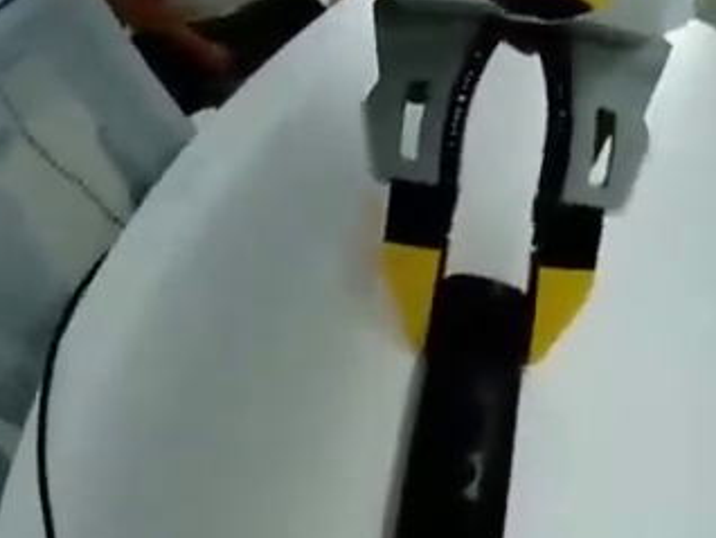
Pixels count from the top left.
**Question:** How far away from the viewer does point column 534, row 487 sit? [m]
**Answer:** 0.156 m

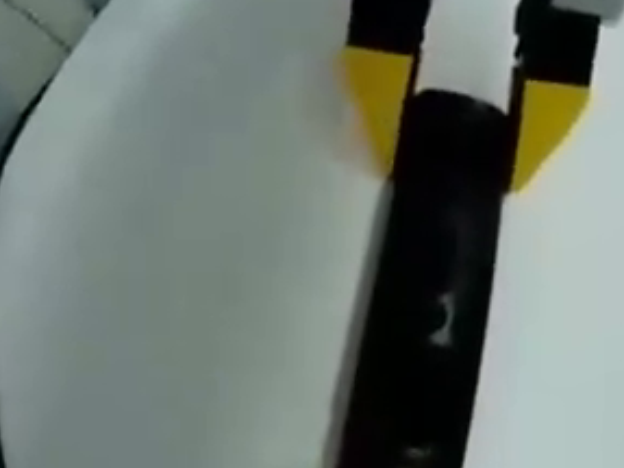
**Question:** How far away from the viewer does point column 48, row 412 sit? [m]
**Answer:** 0.156 m

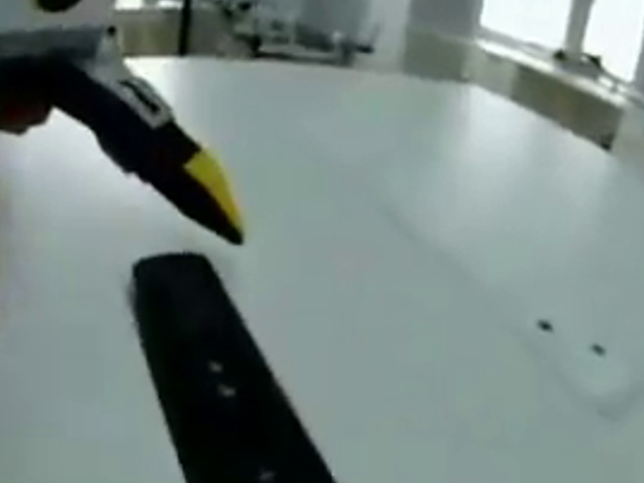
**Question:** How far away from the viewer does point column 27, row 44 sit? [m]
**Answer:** 0.193 m

